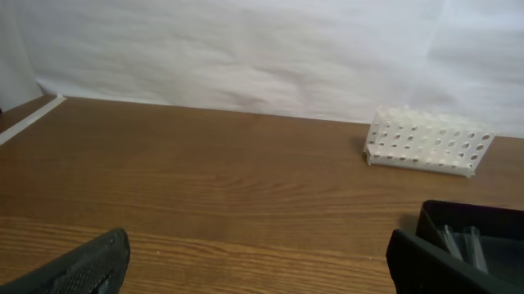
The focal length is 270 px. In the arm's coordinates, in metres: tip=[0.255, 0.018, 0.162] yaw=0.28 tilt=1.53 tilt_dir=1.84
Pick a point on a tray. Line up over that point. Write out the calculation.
Tray: pixel (505, 250)
Where the gripper would land: below the image
Error right in the image: about 0.302 m
Error up in the image: about 0.169 m
Image right, in the arm's axes = (cos(yaw), sin(yaw)) = (cos(0.28), sin(0.28)) = (0.961, 0.276)
Image up, in the arm's axes = (-sin(yaw), cos(yaw)) = (-0.276, 0.961)
Move = error right * image right + error up * image up = 0.302 * (0.961, 0.276) + 0.169 * (-0.276, 0.961) = (0.244, 0.246) m
Goal = tip + move = (0.255, 0.018) + (0.244, 0.246) = (0.499, 0.264) m
Distance to move = sqrt(0.244^2 + 0.246^2) = 0.346 m
Lined up before the move (within 0.02 m)? 0.346 >= 0.02, so no
